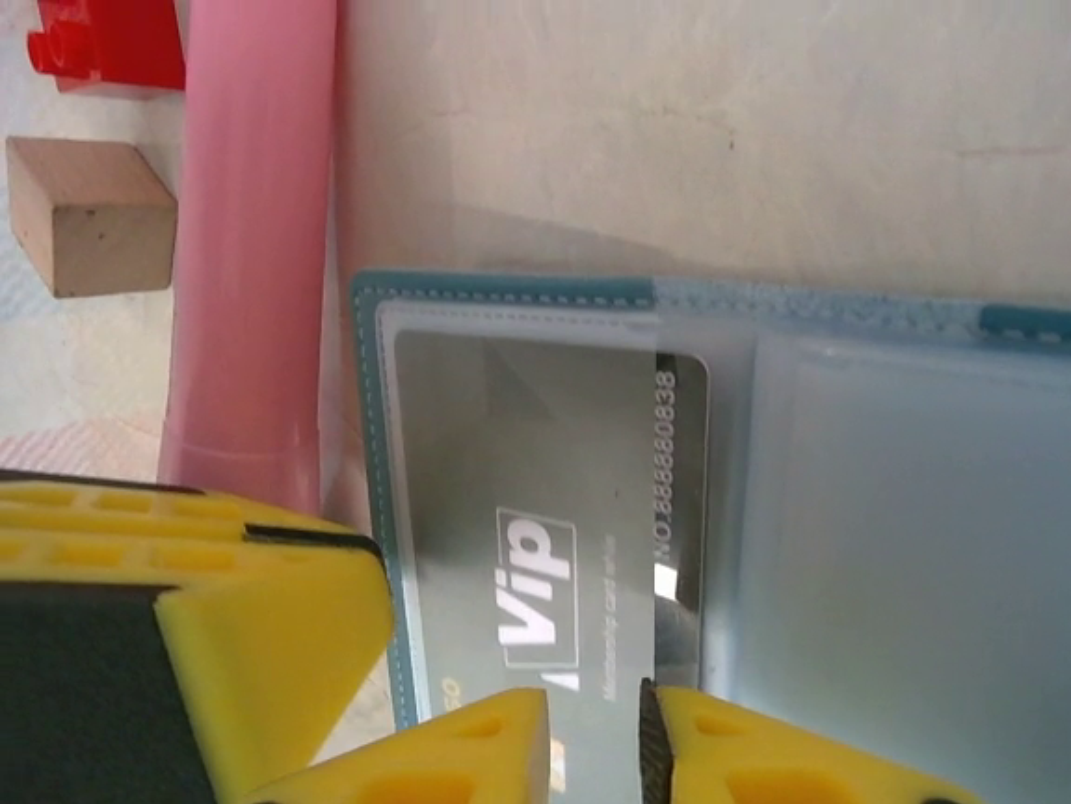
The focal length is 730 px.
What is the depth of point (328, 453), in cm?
17.9
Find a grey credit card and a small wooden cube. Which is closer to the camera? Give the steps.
Grey credit card: at (551, 494), depth ≈ 11.1 cm
Small wooden cube: at (93, 213), depth ≈ 18.4 cm
Depths: 11.1 < 18.4
Closer to the camera: grey credit card
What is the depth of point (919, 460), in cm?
7.6
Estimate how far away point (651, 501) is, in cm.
10.2
